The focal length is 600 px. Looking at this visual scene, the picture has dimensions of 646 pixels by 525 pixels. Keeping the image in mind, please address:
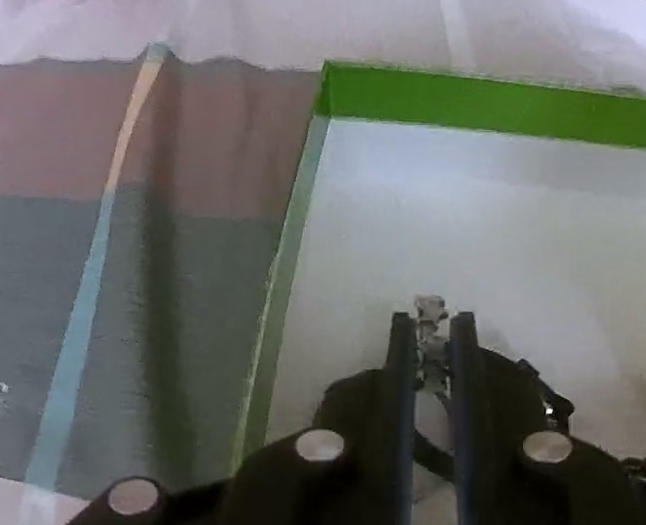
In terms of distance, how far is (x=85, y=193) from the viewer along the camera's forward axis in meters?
0.305

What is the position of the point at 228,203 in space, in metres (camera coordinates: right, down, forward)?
(-0.048, -0.028, 0.297)

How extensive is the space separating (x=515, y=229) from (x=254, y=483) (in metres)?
0.236

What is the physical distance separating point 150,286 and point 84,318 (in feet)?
0.122

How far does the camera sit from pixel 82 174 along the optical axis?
31.4cm

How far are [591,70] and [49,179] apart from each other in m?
0.342

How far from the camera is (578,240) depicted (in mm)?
275

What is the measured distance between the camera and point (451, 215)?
11.29 inches

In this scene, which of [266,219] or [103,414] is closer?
[103,414]

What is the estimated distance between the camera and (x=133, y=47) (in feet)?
1.235

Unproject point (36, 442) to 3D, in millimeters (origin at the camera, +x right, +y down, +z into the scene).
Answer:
(-125, 79, 231)

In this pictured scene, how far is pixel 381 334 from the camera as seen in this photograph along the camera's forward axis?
25.4 centimetres

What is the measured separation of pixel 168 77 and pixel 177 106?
2.3 cm

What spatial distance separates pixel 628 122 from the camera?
0.246m

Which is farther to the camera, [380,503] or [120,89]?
[120,89]

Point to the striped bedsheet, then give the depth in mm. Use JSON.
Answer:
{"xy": [39, 241], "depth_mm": 288}

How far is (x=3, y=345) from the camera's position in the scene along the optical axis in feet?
0.840

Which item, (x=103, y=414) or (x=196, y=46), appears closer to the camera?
(x=103, y=414)

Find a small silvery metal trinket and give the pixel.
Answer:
(427,315)
